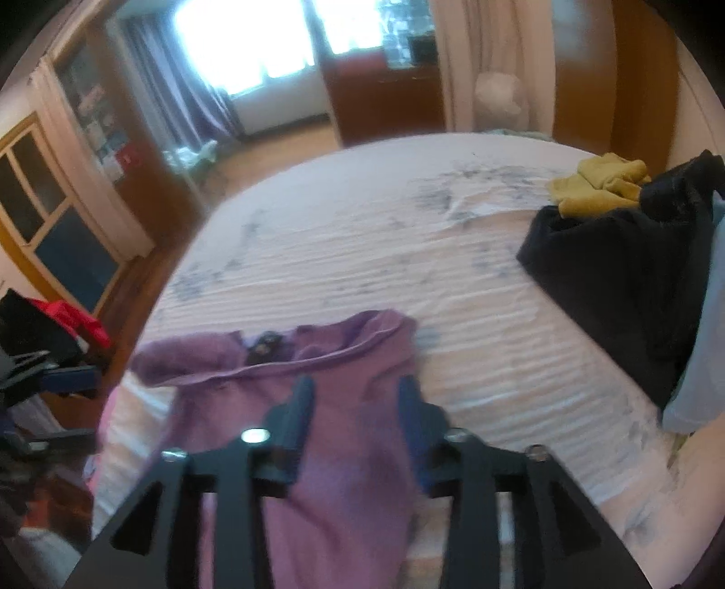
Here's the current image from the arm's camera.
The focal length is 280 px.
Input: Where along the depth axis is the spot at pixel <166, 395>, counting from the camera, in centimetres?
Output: 21.1 centimetres
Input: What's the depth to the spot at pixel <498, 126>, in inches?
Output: 36.7 inches
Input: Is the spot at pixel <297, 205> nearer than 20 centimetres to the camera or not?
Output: no
